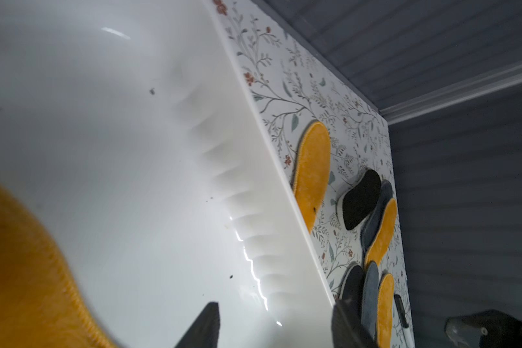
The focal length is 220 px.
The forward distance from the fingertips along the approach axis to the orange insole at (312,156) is 25.3 centimeters.
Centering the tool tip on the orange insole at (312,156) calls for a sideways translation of 5.8 centimeters to the right.
